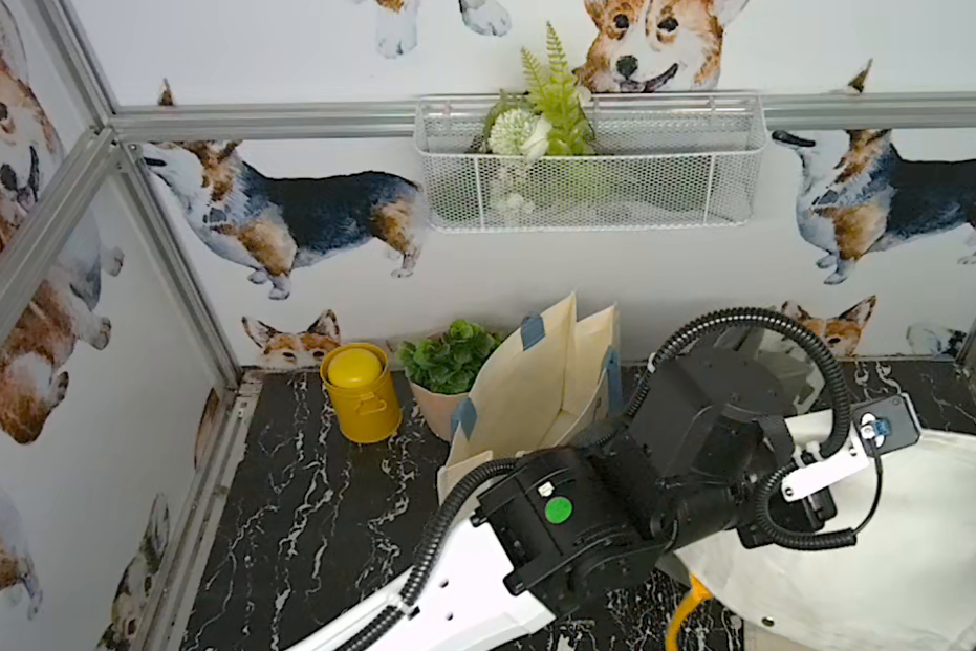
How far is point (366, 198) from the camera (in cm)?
104.3
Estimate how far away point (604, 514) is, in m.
0.418
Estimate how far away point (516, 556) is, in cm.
41.2
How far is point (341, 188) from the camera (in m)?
1.024
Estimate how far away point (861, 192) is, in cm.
106.4
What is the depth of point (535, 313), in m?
0.965
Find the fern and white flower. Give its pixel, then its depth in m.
(527, 127), 0.840 m
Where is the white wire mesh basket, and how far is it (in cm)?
(653, 163), 86.3 cm
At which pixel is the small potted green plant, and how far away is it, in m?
(441, 370), 1.045 m
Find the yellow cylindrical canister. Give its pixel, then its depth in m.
(365, 400), 1.081 m
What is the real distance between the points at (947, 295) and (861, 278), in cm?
15.1
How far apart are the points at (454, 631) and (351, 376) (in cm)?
74.2
